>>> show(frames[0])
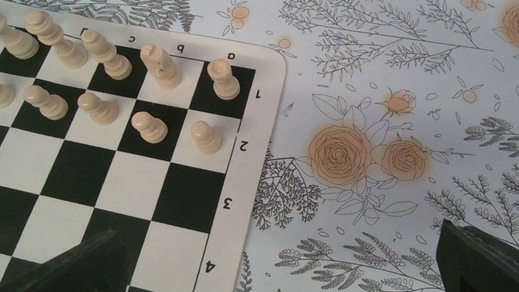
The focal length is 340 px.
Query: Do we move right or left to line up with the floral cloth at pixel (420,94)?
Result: right
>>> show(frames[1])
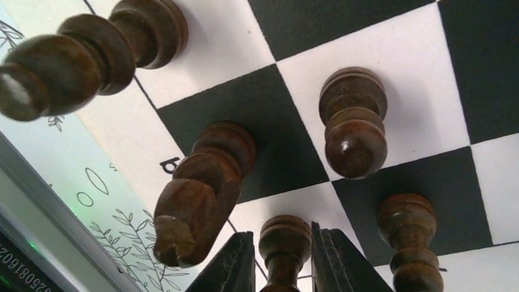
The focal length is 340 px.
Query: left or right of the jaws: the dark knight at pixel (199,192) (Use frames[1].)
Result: left
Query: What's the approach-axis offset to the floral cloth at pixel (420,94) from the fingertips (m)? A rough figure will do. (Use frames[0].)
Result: around 0.15 meters
